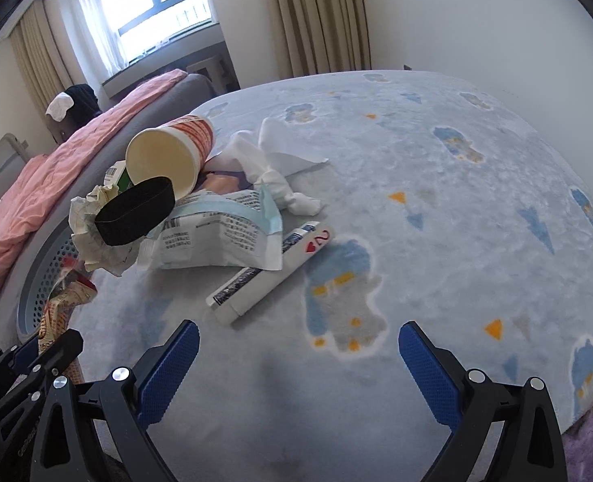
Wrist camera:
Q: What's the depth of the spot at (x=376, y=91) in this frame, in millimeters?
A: Depth: 376mm.
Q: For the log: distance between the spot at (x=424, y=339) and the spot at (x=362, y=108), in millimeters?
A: About 344mm.
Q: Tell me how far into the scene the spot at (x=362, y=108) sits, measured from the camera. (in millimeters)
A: Depth: 329mm.
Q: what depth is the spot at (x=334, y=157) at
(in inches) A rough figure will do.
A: 10in.
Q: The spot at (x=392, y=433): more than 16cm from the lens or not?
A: no
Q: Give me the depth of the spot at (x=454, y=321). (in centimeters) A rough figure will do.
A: Looks like 13cm.
